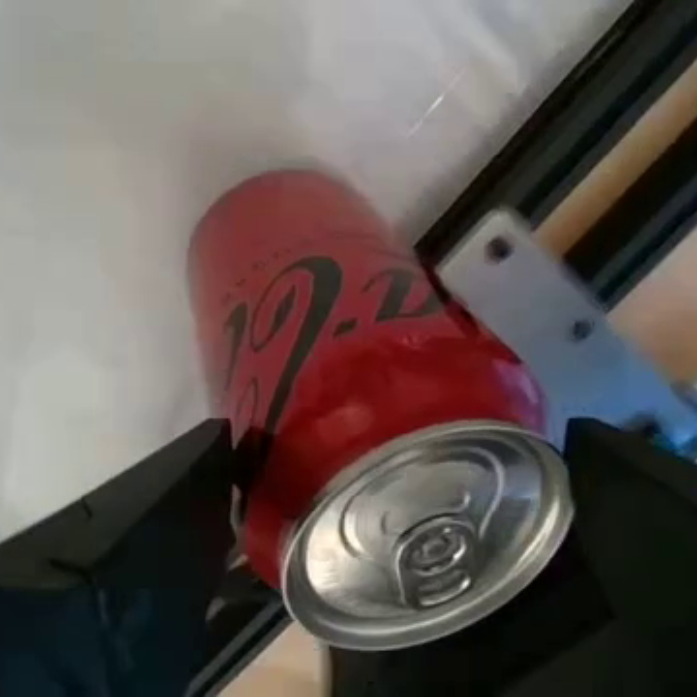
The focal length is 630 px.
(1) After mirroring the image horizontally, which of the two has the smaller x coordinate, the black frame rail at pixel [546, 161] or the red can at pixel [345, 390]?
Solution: The black frame rail.
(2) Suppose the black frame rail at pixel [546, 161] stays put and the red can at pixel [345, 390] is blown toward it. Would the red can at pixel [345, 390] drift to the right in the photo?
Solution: Yes.
